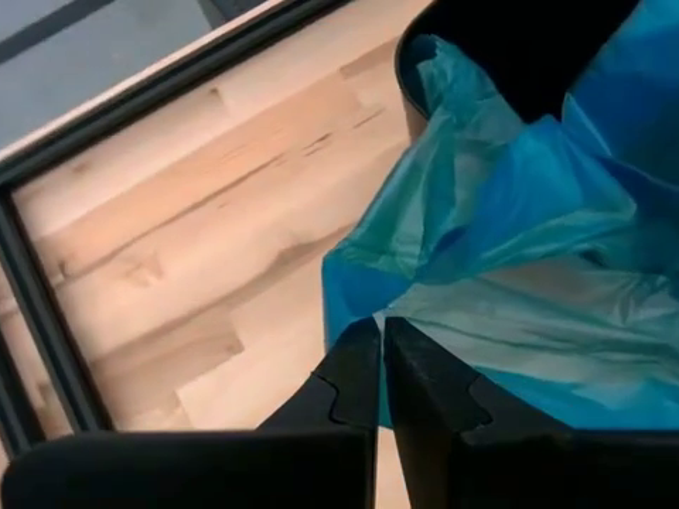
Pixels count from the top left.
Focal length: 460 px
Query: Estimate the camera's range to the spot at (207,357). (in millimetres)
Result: 377 mm
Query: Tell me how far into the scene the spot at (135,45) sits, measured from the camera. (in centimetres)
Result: 131.7 cm
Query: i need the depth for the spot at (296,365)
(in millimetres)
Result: 371 mm
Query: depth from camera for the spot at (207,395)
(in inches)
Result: 14.6 in
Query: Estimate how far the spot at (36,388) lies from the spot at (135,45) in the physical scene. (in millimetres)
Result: 1226 mm
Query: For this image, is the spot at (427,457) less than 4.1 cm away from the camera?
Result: no
